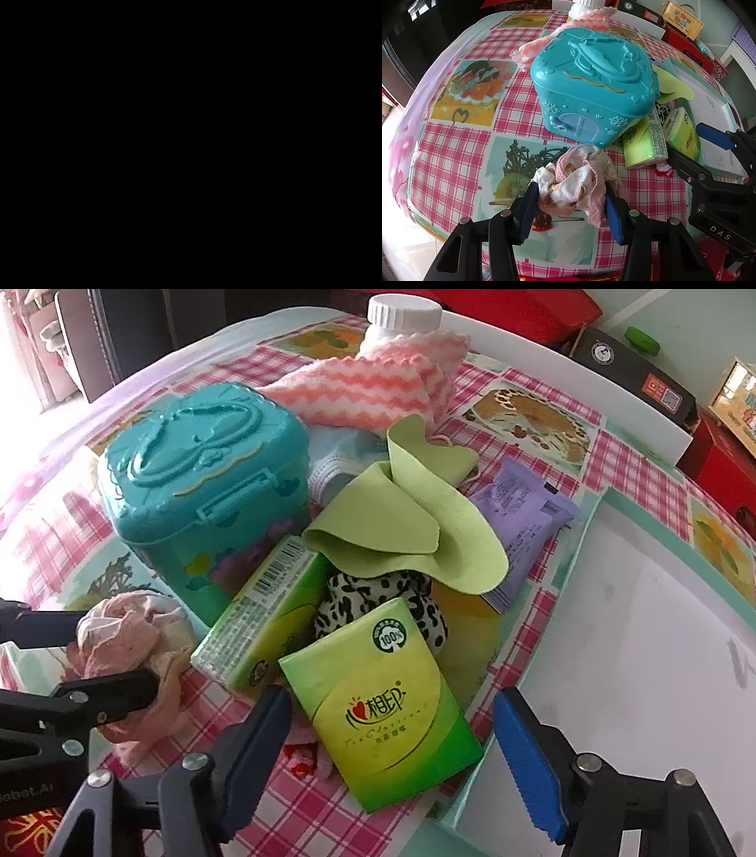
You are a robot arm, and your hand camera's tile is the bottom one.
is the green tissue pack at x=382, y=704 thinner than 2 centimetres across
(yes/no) No.
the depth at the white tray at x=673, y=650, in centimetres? About 17.2 centimetres.
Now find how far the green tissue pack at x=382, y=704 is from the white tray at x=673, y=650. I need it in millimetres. About 194 millimetres.
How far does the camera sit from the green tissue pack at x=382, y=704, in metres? About 0.109 metres.
